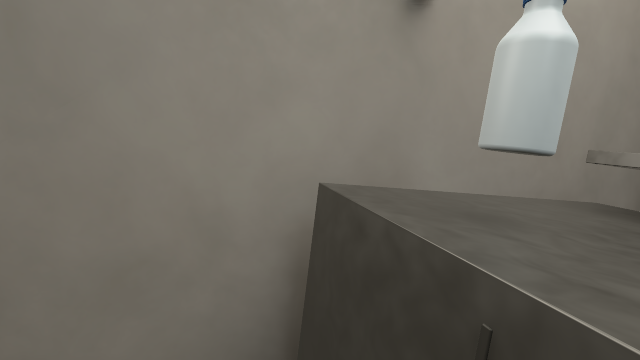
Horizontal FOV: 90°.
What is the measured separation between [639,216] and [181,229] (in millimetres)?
1050

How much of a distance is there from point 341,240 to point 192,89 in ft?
1.582

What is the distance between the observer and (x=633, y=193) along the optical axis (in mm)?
1308

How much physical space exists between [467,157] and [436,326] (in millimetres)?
809

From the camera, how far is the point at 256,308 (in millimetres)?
858

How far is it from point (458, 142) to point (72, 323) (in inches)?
43.20

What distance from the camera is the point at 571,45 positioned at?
0.402m

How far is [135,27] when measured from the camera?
26.33 inches

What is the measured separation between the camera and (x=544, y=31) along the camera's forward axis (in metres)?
0.403

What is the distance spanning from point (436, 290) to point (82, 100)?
741mm

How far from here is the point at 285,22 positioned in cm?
76.3

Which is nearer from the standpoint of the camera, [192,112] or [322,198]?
[322,198]

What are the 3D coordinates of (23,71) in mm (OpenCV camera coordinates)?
(-570, -209, 622)

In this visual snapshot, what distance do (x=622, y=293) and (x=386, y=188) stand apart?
445mm

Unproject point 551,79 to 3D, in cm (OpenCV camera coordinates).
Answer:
(28.9, -12.6, 40.4)

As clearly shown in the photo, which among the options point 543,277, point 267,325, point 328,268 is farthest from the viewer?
point 267,325

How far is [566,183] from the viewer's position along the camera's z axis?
1.170 m

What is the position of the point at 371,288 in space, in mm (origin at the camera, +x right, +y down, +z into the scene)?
(67, 141, 421)

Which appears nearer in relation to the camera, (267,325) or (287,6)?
(287,6)

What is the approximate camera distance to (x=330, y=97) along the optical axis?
829 millimetres

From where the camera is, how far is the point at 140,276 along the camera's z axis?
75.1cm

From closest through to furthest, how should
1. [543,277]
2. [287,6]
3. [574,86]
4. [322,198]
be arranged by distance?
[543,277] < [322,198] < [287,6] < [574,86]

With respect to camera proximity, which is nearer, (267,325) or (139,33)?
(139,33)
